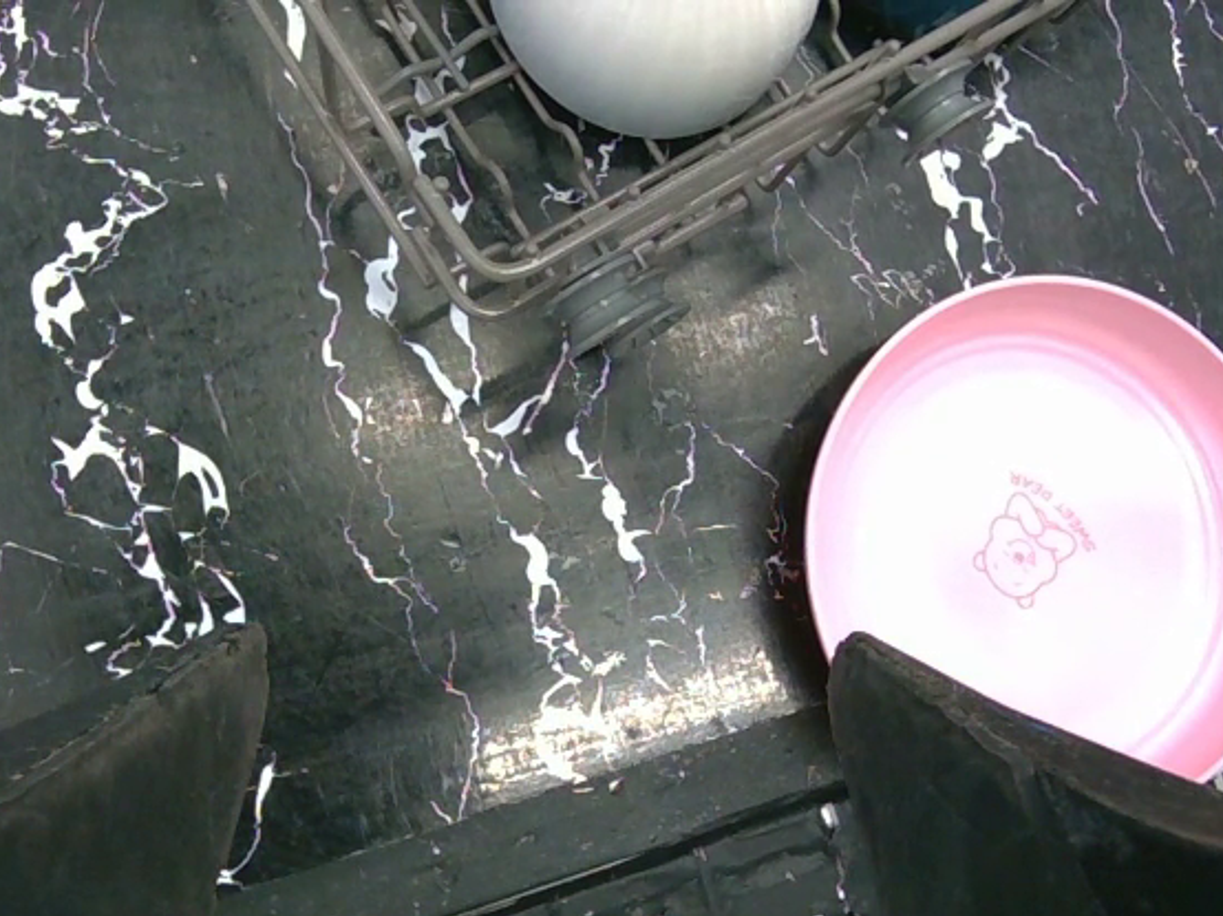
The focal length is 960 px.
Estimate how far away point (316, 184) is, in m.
0.329
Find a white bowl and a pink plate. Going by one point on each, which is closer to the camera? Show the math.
White bowl: pixel (656, 67), depth: about 30.2 cm
Pink plate: pixel (1060, 519), depth: about 36.4 cm
Compare the depths: 30.2 < 36.4
Answer: white bowl
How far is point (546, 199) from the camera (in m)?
0.342
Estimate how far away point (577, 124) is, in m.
0.345
